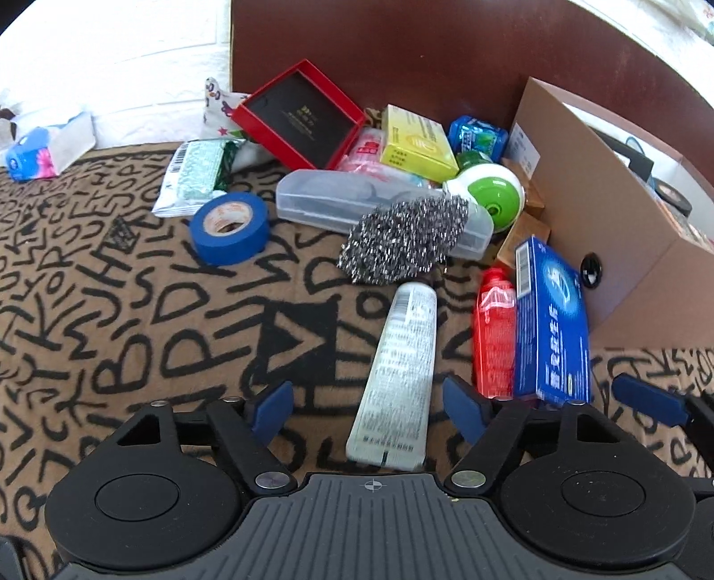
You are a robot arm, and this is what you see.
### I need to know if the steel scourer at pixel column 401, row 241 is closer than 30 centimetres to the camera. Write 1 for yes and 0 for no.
1

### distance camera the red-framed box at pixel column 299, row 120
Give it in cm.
Judging by eye, the red-framed box at pixel column 299, row 120 is 27.7 centimetres from the camera.

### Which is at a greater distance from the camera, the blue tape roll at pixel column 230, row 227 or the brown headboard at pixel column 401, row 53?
Seen from the camera, of the blue tape roll at pixel column 230, row 227 and the brown headboard at pixel column 401, row 53 the further one is the brown headboard.

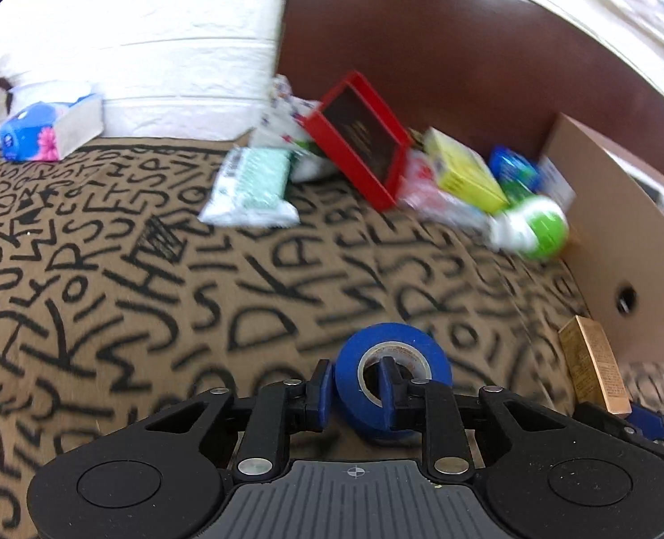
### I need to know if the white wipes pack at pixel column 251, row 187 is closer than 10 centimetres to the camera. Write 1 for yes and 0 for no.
0

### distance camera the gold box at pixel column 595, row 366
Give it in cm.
Judging by eye, the gold box at pixel column 595, row 366 is 16.1 centimetres from the camera.

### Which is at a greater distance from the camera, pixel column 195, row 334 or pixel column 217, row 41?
Seen from the camera, of pixel column 195, row 334 and pixel column 217, row 41 the further one is pixel column 217, row 41.

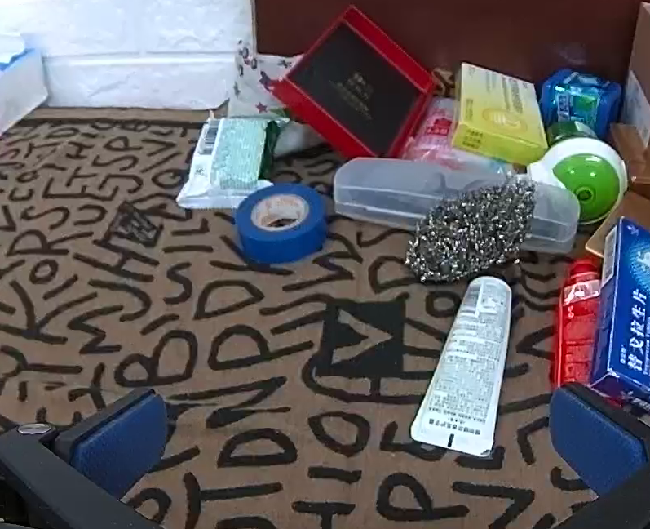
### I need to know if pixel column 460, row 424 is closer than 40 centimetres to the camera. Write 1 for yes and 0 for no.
1

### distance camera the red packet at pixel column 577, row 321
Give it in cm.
Judging by eye, the red packet at pixel column 577, row 321 is 31.6 centimetres from the camera.

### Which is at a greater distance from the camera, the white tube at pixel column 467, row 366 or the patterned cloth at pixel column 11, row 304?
Seen from the camera, of the white tube at pixel column 467, row 366 and the patterned cloth at pixel column 11, row 304 the further one is the patterned cloth.

